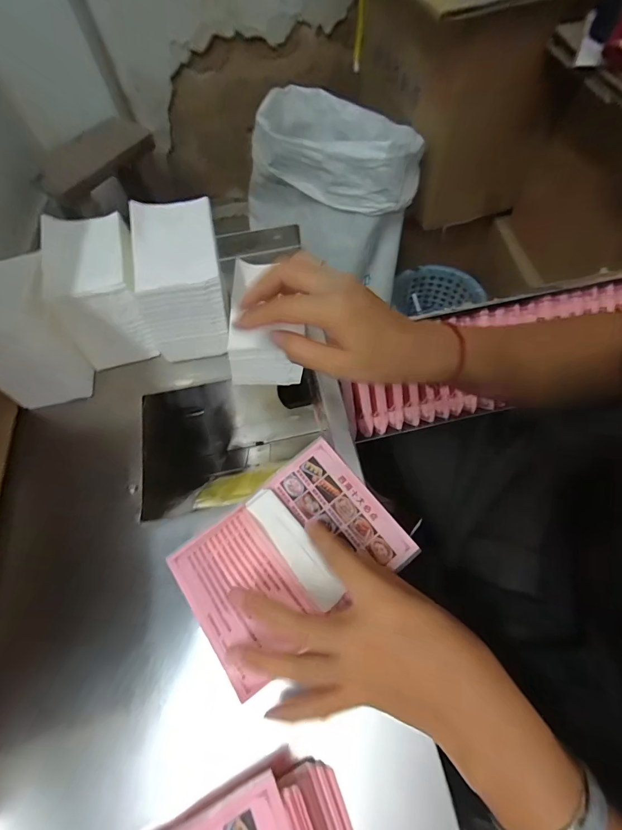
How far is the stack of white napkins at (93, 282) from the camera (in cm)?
35.2
